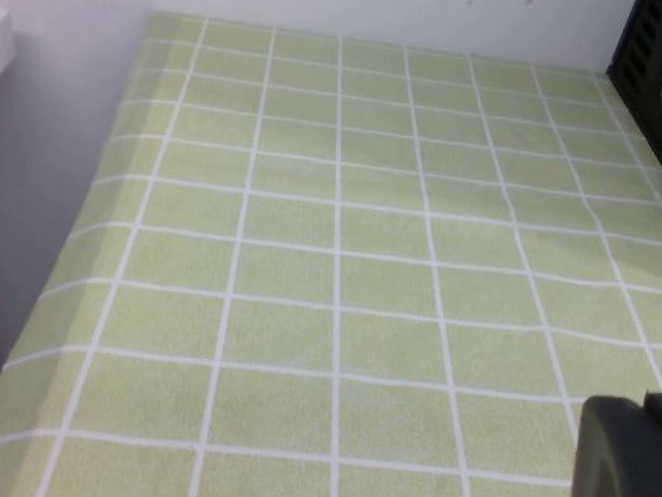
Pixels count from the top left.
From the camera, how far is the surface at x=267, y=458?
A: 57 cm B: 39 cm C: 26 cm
C: 26 cm
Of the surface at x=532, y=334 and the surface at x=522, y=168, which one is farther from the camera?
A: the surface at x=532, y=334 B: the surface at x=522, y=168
B: the surface at x=522, y=168
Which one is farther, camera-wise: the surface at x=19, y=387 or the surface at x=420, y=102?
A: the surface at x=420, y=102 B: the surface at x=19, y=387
A: the surface at x=420, y=102
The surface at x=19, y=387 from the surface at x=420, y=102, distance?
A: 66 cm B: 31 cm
B: 31 cm
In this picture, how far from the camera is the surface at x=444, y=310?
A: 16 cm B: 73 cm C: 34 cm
C: 34 cm
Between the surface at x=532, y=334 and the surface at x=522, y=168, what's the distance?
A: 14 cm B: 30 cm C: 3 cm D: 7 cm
A: 14 cm
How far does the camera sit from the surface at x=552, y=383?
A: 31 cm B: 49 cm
A: 31 cm
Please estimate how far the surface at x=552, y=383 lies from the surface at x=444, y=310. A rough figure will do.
6 cm
